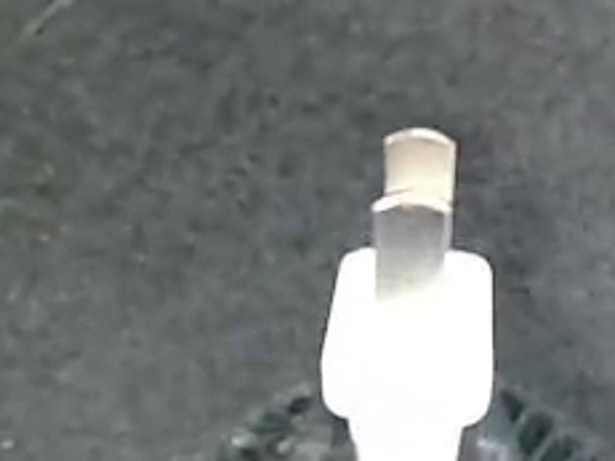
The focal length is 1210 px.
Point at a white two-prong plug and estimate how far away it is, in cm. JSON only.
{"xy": [411, 358], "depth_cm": 10.7}
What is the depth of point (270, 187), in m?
0.113
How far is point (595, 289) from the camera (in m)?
0.117
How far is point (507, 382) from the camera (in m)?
0.120
